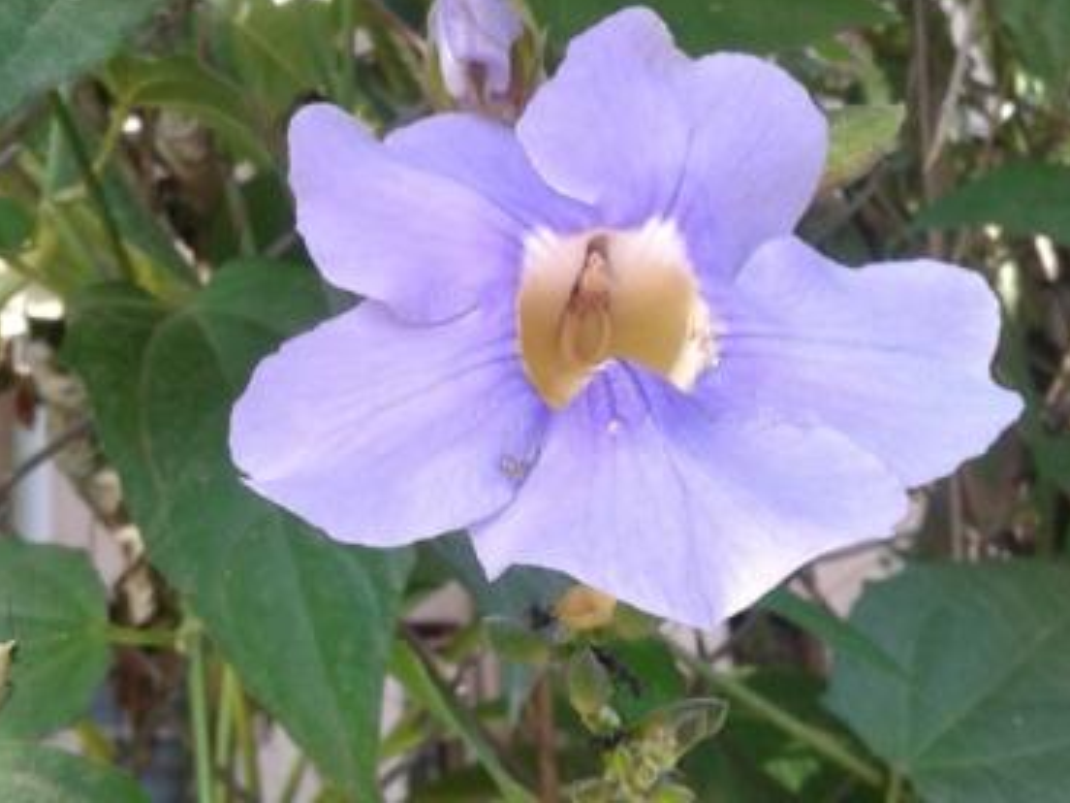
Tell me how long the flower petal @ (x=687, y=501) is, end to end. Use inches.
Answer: I'd say 1.5 inches.
